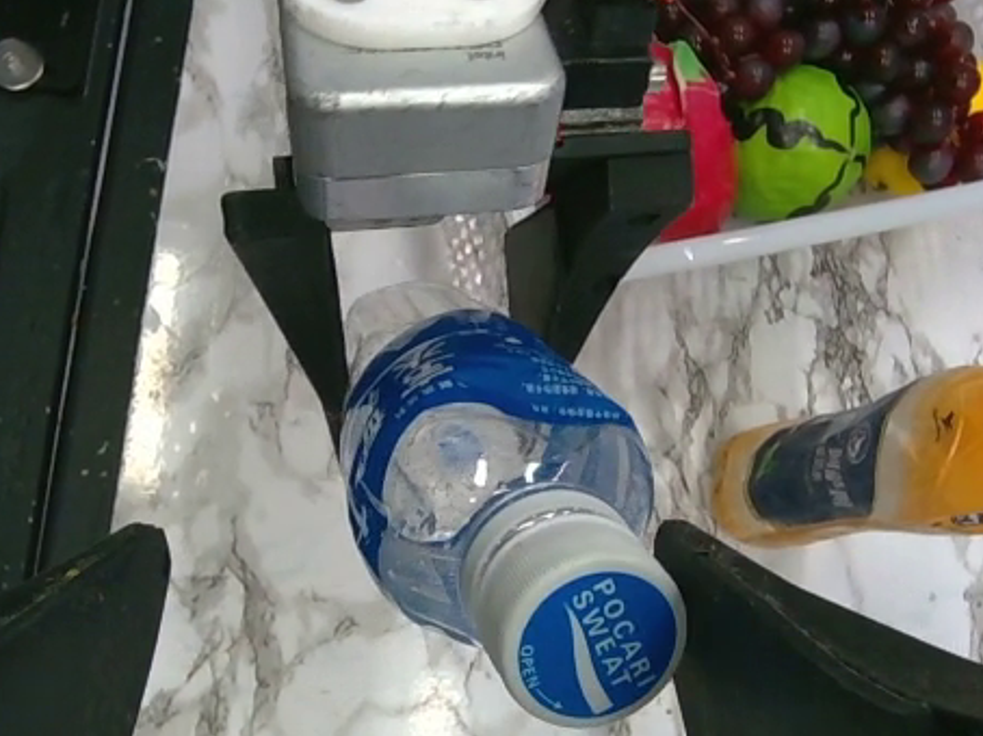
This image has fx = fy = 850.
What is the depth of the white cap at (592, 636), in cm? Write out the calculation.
Physical size ≈ 3.8 cm
Edge pixels: (498, 511), (643, 705)
Size in the image = sqrt((643 - 498)^2 + (705 - 511)^2) = 242 px
Depth = focal length * physical size / size in the image = 850 * 3.8 / 242 = 13.3 cm
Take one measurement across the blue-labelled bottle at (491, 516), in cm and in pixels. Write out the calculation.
Physical size ≈ 6.0 cm
Edge pixels: (408, 616), (598, 390)
Size in the image = sqrt((598 - 408)^2 + (616 - 390)^2) = 295 px
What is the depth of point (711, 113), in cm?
40.4
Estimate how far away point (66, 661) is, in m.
0.110
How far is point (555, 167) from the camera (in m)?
0.194
